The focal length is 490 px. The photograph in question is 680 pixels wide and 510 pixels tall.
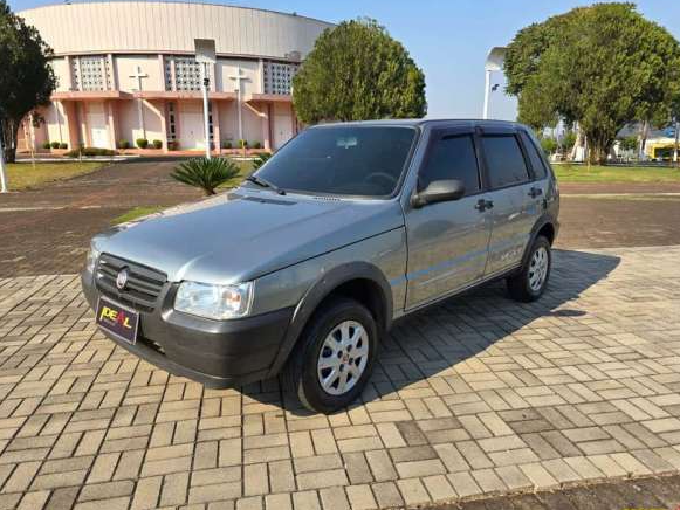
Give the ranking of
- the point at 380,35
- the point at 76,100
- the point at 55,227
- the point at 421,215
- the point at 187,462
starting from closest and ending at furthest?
1. the point at 187,462
2. the point at 421,215
3. the point at 55,227
4. the point at 380,35
5. the point at 76,100

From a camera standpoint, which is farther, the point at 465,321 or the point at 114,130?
the point at 114,130

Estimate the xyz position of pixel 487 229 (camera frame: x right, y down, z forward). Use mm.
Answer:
(1284, -220, 4251)

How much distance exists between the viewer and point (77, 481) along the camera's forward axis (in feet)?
8.45

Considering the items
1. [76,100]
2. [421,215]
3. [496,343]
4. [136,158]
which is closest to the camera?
[421,215]

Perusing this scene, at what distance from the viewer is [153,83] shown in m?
49.8

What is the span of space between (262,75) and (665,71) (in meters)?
37.4

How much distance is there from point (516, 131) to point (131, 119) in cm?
5261

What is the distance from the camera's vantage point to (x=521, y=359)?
405 cm

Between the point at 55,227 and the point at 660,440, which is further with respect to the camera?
the point at 55,227

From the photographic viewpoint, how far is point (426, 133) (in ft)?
12.5

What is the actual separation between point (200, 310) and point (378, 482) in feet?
4.30

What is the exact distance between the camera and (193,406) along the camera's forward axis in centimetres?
331

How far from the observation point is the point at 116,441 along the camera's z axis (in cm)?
292

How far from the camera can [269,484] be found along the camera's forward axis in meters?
2.57

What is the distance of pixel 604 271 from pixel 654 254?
185 centimetres

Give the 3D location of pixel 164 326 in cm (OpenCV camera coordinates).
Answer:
(-97, 40, 267)

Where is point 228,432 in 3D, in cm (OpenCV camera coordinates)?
(-69, 110, 302)

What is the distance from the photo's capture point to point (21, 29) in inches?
1201

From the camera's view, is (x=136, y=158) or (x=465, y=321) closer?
(x=465, y=321)

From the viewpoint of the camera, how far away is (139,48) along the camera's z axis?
48845mm

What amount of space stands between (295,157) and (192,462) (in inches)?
100

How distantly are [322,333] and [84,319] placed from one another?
309cm
